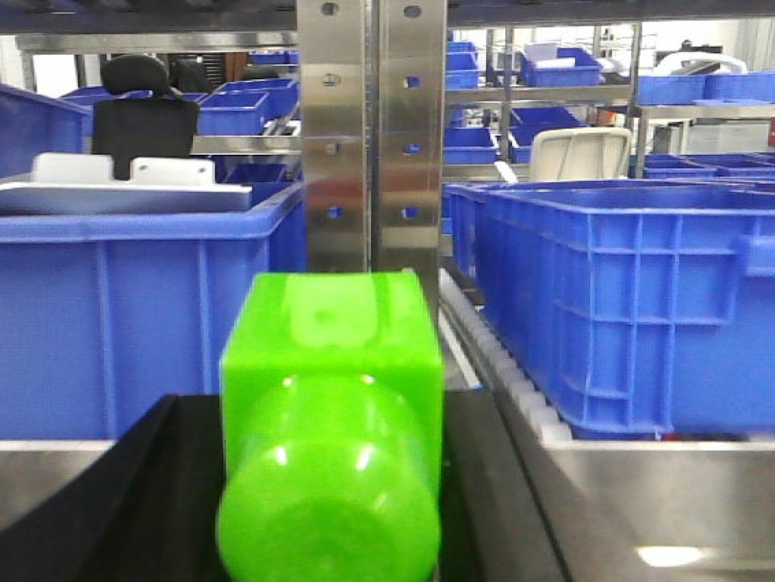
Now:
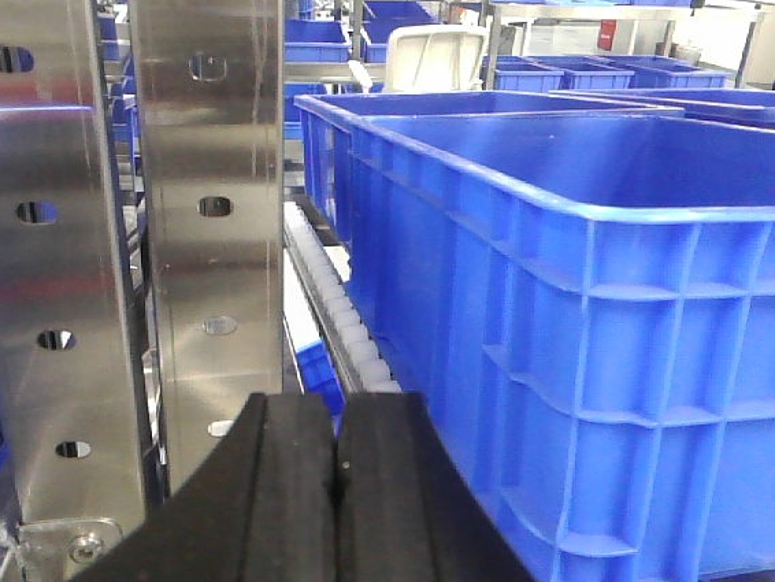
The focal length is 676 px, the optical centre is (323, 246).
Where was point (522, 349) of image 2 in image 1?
[569, 293]
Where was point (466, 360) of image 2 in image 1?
[547, 316]
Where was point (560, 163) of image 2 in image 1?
hidden
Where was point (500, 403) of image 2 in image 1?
[561, 330]
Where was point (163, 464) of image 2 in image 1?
hidden
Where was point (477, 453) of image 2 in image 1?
[550, 363]
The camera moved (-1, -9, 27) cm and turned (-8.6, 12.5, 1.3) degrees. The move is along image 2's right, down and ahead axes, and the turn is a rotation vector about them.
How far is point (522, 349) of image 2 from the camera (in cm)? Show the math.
Same point in image 1: (569, 293)
Lens distortion: small
Corrected for the turn = (569, 293) rotated by (8.6, -12.5, -1.3) degrees = (412, 187)
Shift in y = 187 - 349 = -162 px
Pixels from centre = 187 - 246 = -59 px
Depth = (focal length * move down - pixels from centre * move ahead) / shift = (676 * (-9) - (-59) * 27) / (-162) = (-6084 - (-1593)) / (-162) = -4491 / (-162) = 27.7 cm
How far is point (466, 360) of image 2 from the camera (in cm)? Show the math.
Same point in image 1: (547, 316)
Lens distortion: small
Corrected for the turn = (547, 316) rotated by (8.6, -12.5, -1.3) degrees = (392, 210)
Shift in y = 210 - 360 = -150 px
Pixels from centre = 210 - 246 = -36 px
Depth = (focal length * move down - pixels from centre * move ahead) / shift = (676 * (-9) - (-36) * 27) / (-150) = (-6084 - (-972)) / (-150) = -5112 / (-150) = 34.1 cm
